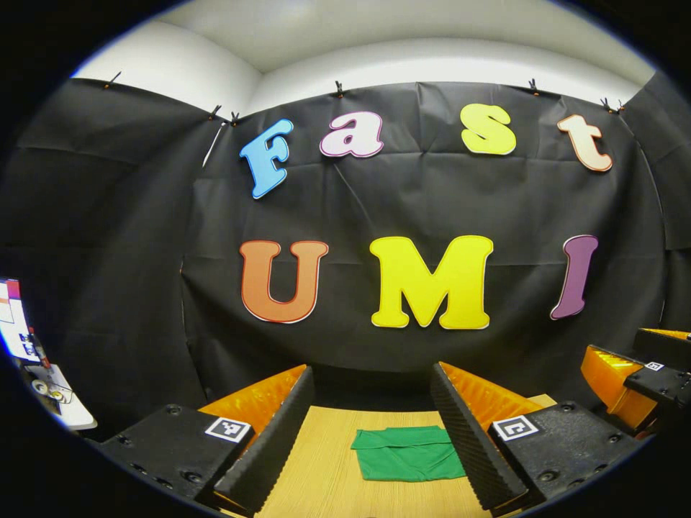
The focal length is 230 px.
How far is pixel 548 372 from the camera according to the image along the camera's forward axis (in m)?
0.486

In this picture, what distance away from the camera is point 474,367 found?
0.540m

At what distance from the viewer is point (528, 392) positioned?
1.652 feet

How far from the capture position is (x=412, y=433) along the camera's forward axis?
40.4cm

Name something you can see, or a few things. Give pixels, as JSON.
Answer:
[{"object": "pale wooden table", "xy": [322, 475]}, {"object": "small green folded shirt", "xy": [407, 453]}]

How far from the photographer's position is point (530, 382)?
508 millimetres
